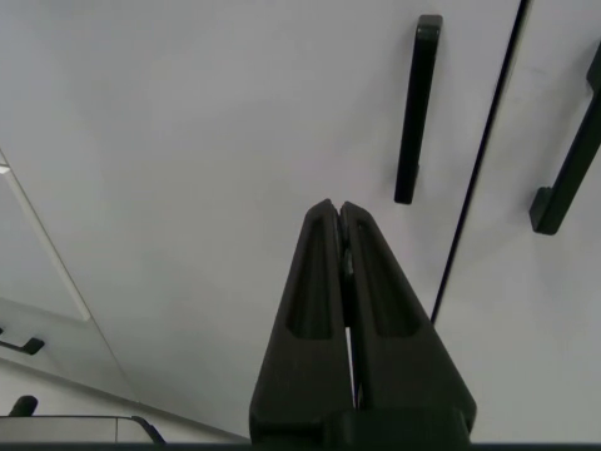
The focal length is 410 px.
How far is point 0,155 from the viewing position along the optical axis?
1.175ft

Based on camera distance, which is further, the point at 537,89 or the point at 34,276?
the point at 34,276

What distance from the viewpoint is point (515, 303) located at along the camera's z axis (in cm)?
30.0

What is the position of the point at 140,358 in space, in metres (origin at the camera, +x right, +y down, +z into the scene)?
(-0.214, 0.180, 0.548)

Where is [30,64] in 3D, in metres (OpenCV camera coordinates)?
(-0.187, -0.112, 0.284)

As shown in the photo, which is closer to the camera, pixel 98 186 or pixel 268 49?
pixel 268 49

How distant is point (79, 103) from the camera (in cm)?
29.5

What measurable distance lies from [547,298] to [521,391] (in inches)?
5.17

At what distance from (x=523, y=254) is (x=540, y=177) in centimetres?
6.1

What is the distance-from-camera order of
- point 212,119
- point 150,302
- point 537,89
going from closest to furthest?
point 537,89, point 212,119, point 150,302

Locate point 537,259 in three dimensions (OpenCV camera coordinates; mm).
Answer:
(159, 23, 268)

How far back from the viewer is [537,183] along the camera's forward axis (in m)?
0.23

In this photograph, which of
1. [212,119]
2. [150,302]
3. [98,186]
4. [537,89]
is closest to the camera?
[537,89]

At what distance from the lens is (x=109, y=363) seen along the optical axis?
1.932 ft

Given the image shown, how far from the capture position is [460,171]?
9.83 inches

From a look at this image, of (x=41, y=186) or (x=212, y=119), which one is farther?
(x=41, y=186)

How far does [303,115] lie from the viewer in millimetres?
255

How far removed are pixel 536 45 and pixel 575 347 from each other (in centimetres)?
24.2

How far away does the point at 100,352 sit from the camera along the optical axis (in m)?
0.57

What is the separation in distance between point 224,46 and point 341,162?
0.10 meters

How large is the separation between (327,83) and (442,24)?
69mm

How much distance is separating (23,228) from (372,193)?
0.36 m

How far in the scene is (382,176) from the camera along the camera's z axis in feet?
0.88
